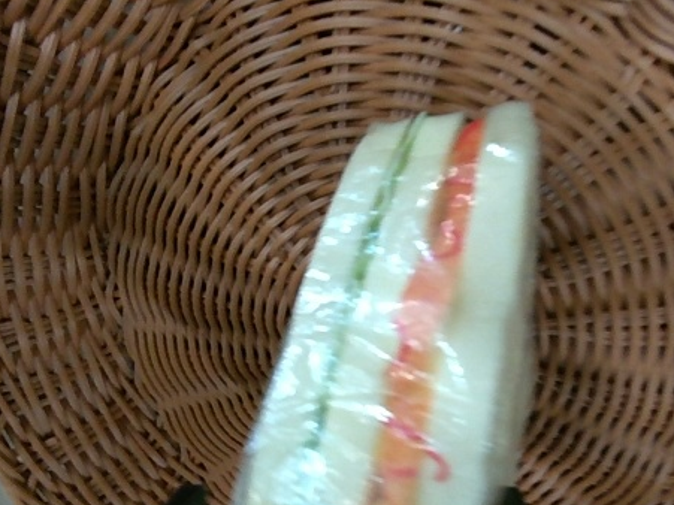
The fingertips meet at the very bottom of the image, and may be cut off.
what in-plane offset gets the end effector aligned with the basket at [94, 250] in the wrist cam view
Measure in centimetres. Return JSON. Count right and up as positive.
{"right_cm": -9.7, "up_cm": 6.8}

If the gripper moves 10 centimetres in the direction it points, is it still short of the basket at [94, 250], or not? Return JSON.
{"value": false}

